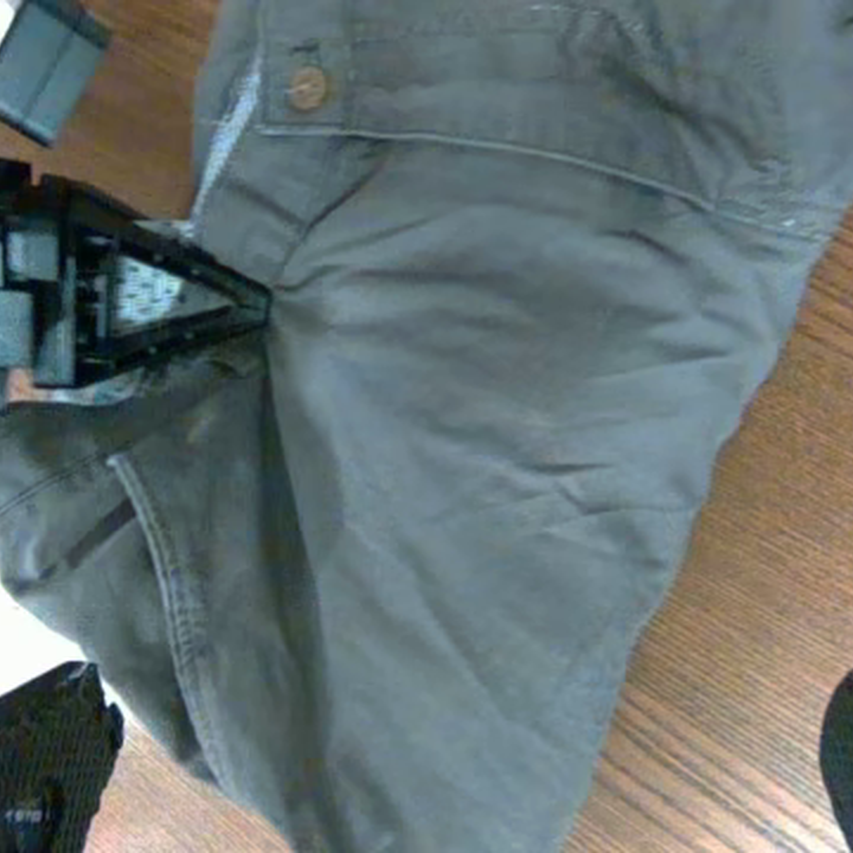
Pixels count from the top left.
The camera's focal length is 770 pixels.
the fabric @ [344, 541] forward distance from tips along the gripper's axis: 18cm
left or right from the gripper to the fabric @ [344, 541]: left
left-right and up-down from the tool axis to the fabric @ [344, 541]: 5cm left, then 9cm down
